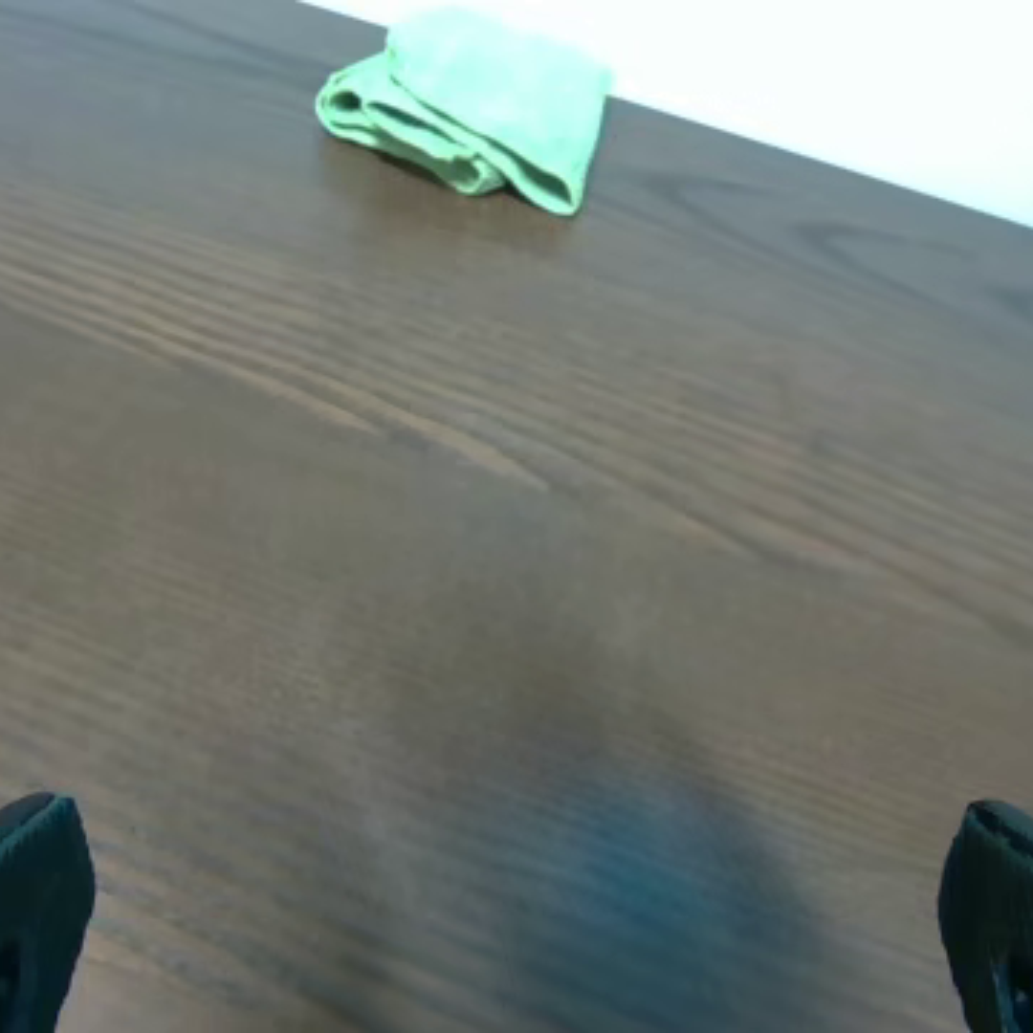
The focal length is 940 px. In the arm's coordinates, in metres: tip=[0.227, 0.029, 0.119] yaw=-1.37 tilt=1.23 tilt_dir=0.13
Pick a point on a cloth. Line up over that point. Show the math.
Cloth: at (474, 98)
Going straight down, the gripper lands: below the picture
Error right in the picture ≈ -0.003 m
Error up in the picture ≈ 0.405 m
Picture right, in the arm's axes = (cos(yaw), sin(yaw)) = (cos(-1.37), sin(-1.37)) = (0.199, -0.980)
Picture up, in the arm's axes = (-sin(yaw), cos(yaw)) = (0.980, 0.199)
Move = error right · picture right + error up · picture up = -0.003 · (0.199, -0.980) + 0.405 · (0.980, 0.199) = (0.396, 0.084) m
Goal = tip + move = (0.227, 0.029) + (0.396, 0.084) = (0.623, 0.113) m
Length of the move = √(0.396² + 0.084²) = 0.405 m
Lined up before the move (within 0.02 m)? 0.405 ≥ 0.02, so no
